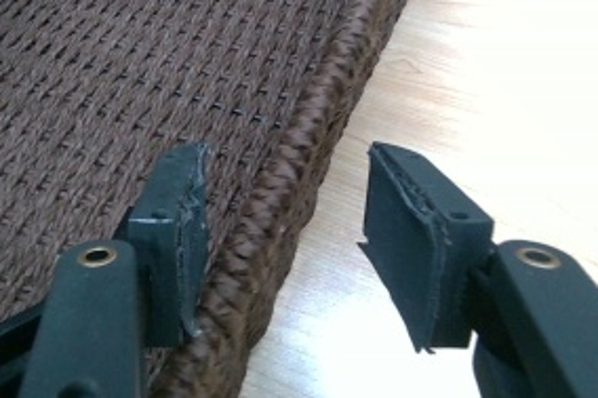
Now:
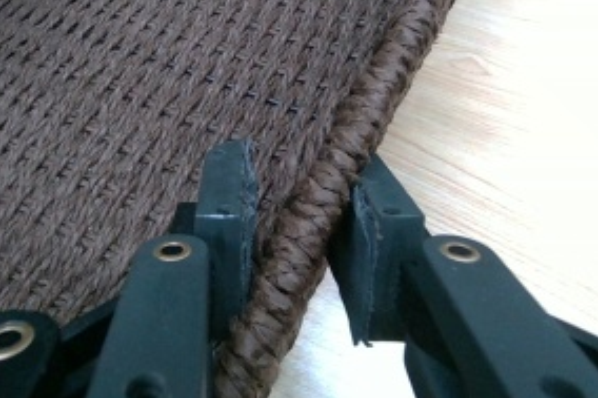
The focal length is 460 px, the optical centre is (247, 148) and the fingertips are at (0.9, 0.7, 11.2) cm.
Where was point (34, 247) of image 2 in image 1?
[17, 256]
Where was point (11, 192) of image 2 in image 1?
out of view
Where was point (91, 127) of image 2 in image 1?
[68, 142]
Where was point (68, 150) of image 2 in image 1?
[46, 164]
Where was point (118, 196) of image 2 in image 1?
[97, 205]
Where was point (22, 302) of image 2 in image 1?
[7, 308]
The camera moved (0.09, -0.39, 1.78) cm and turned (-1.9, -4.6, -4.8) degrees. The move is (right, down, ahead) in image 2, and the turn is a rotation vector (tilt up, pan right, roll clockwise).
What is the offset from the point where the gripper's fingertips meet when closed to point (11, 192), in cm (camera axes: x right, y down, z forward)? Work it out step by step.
In image 1: out of view, so can't triangulate
Depth by eye ≈ 18.0 cm
Right of the camera = (x - centre x) · depth / focal length = (11 - 247) · 18.0 / 460 = -9.2 cm
Down from the camera = (y - centre y) · depth / focal length = (192 - 148) · 18.0 / 460 = 1.7 cm
From the fingertips = (right, down, depth) - fingertips = (-9.2, 1.7, 18.0) - (0.9, 0.7, 11.2) = (-10.1, 1.0, 6.8) cm
If I closed now, would that point be between the fingertips? no
